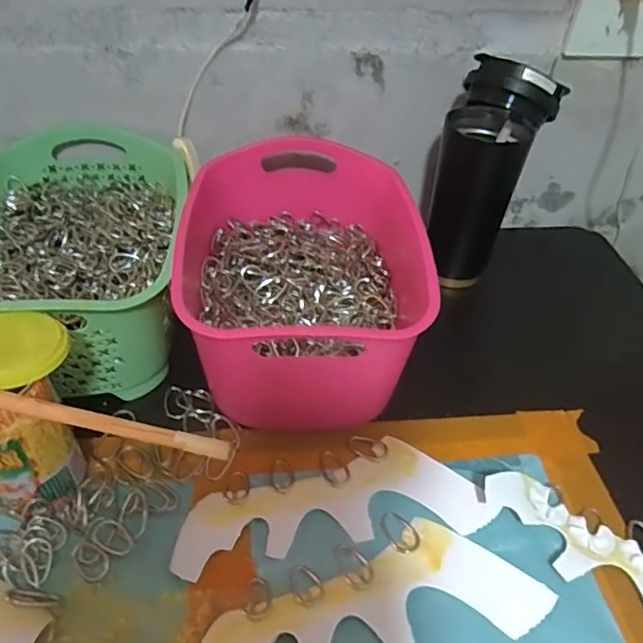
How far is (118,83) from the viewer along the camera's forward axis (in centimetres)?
53.0

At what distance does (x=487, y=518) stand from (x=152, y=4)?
1.672 feet

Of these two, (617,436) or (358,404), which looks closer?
(358,404)

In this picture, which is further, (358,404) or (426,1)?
(426,1)

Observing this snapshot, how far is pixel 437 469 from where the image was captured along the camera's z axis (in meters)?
0.43

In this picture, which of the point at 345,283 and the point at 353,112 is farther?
the point at 353,112

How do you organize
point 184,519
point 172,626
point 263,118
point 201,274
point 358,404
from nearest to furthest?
point 172,626 < point 184,519 < point 358,404 < point 201,274 < point 263,118

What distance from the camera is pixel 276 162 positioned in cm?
55.4

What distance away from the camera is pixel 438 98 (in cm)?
57.6

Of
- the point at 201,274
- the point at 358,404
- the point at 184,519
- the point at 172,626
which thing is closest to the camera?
the point at 172,626

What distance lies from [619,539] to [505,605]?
0.341 ft

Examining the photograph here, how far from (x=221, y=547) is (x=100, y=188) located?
0.39 meters

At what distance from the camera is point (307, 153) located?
554 millimetres

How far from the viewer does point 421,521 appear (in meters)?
0.40

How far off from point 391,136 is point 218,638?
49.5cm

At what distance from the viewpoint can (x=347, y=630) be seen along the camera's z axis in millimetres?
344

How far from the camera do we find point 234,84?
1.781ft

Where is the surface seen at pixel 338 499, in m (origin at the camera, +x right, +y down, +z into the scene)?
(0.013, 0.131, 0.407)

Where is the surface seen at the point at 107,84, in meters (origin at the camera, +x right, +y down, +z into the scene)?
(-0.204, -0.227, 0.529)

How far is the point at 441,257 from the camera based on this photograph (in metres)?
0.59

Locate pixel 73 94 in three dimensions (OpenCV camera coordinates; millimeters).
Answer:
(-239, -218, 532)

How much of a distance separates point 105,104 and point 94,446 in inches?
12.99

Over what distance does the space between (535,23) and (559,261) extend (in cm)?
25.9
